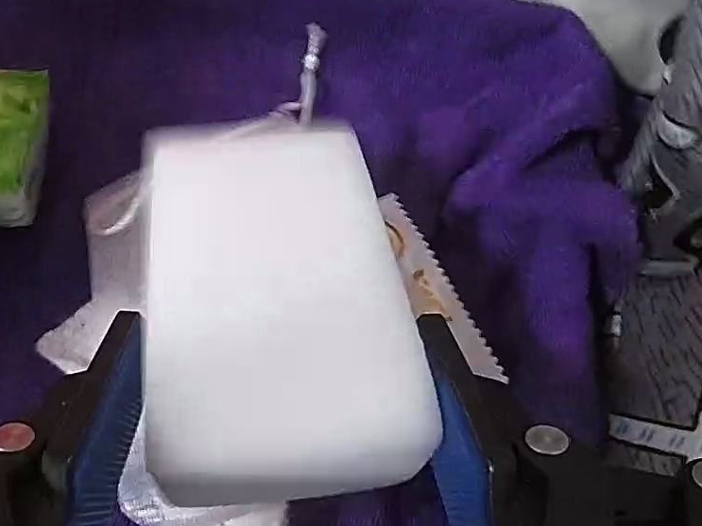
The breadth of the white sponge block near (285, 355) is about five centimetres.
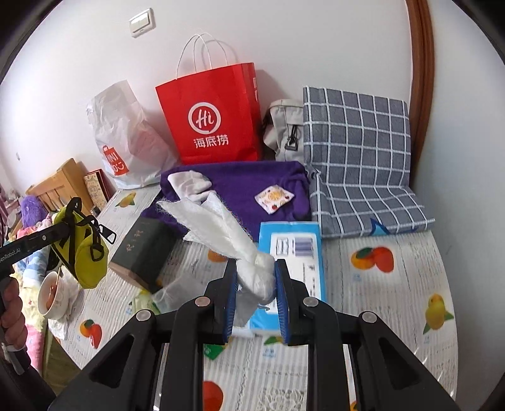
The breadth of the small fruit-print packet near (272, 197) is about six centimetres.
